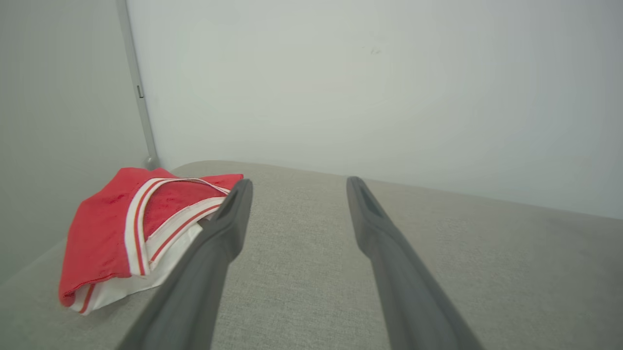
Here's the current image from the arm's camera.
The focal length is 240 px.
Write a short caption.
Gripper facing a crumpled red cloth
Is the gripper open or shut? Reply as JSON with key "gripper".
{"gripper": "open"}
Where along the depth axis is pixel (101,162), counting from the camera?
24.6 in
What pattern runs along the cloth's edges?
The edges have white bands with a thin stripe running along them.
Farther one, the pale wall at (369,87) or pixel (238,135)?
pixel (238,135)
